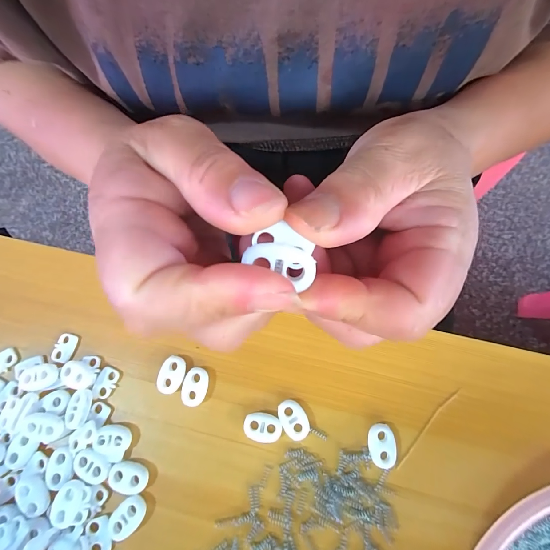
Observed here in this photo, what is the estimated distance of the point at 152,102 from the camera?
0.171 m

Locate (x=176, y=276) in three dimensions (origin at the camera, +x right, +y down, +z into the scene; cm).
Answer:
(-2.5, 0.0, 7.7)

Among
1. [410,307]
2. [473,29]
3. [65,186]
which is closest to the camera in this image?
[410,307]

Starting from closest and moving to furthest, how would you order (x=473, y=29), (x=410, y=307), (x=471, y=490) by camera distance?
(x=410, y=307) → (x=473, y=29) → (x=471, y=490)

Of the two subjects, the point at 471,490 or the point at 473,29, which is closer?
the point at 473,29

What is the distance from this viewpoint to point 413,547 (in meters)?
0.161

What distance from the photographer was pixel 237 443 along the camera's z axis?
0.180 m

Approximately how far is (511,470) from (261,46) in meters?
0.258

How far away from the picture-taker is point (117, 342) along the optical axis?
0.663ft

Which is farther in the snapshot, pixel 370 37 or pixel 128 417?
pixel 128 417

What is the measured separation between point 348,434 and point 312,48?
0.686 feet

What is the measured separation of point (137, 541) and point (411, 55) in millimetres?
291

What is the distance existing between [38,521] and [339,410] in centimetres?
18.0

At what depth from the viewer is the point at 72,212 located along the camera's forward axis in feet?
2.766

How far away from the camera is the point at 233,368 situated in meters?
0.195

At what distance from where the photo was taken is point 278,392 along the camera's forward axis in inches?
7.40

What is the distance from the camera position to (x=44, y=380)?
0.623ft

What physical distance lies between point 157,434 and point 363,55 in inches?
9.25

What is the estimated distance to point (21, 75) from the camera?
180 millimetres

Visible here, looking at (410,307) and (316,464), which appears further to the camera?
(316,464)

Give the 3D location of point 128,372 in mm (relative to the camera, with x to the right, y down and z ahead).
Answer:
(-95, 63, 196)

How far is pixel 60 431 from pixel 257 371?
0.121 m

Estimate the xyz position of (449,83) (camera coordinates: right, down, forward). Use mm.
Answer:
(96, -105, 160)
